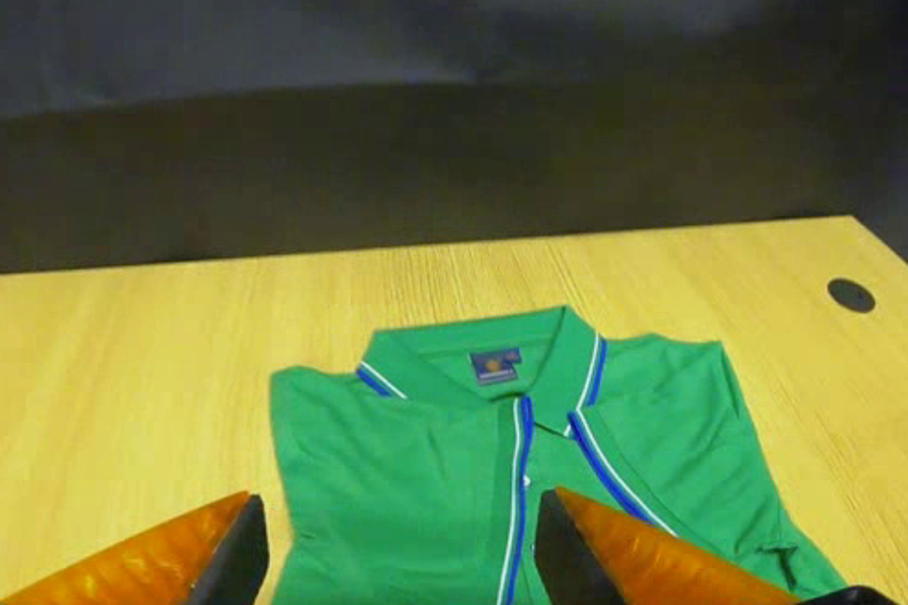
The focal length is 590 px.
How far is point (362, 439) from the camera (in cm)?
32.7
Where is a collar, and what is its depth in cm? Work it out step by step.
Position in the image: (397, 373)
Endpoints: (362, 363), (602, 363)
Size in pixels = 602 − 362 = 240 px
Real size ≈ 15.7 cm
Distance = focal length × real size ÷ size in pixels = 590 × 15.7 ÷ 240 = 38.6 cm
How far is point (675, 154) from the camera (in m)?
0.452
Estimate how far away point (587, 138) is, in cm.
43.4
